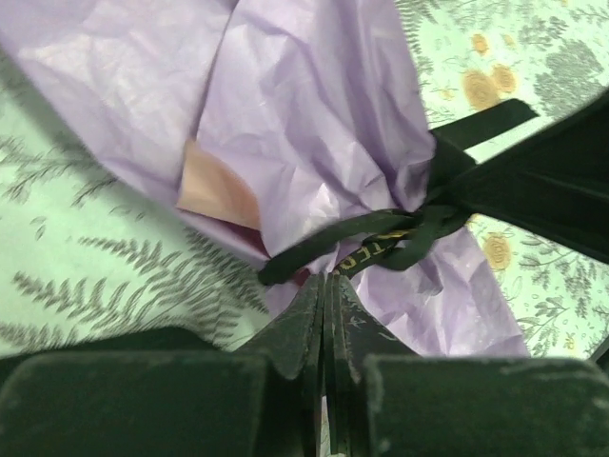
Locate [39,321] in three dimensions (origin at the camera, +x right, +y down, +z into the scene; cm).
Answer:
(-11.3, 4.0, 18.3)

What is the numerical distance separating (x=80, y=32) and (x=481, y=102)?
0.293 meters

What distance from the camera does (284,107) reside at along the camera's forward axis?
0.728 feet

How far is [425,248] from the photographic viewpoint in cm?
17.1

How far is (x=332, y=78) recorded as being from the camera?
0.760ft

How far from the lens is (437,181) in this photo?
200 millimetres

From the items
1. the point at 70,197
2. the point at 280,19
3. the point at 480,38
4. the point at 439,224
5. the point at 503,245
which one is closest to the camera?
the point at 439,224

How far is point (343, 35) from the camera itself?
236 millimetres

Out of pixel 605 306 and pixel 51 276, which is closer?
pixel 51 276

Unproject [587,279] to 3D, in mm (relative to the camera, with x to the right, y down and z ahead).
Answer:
(247, 44, 336)

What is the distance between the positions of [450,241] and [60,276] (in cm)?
19.3

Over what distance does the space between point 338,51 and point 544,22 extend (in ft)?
1.075

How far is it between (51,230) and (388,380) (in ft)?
0.666

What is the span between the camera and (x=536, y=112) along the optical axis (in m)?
0.368

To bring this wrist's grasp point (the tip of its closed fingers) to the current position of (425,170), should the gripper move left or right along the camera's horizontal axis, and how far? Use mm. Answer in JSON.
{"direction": "right", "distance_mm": 53}

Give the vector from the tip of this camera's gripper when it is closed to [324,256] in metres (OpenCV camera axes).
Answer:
(-0.001, -0.009, 0.018)

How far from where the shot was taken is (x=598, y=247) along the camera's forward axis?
0.151 m

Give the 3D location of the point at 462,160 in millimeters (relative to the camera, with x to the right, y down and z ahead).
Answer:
(79, -34, 199)

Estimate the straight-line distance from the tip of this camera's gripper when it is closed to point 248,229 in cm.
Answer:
6.0

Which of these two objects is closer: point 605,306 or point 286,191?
point 286,191

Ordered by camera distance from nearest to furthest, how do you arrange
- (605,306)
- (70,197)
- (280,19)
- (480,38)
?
(70,197)
(280,19)
(605,306)
(480,38)

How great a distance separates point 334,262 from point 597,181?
0.108 metres

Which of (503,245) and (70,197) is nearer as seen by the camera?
(70,197)

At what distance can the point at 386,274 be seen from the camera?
205 millimetres

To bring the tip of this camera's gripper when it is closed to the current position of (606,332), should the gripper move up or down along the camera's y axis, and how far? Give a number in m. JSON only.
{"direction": "down", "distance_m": 0.069}

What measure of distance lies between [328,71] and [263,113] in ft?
0.159

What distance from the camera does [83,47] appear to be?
201mm
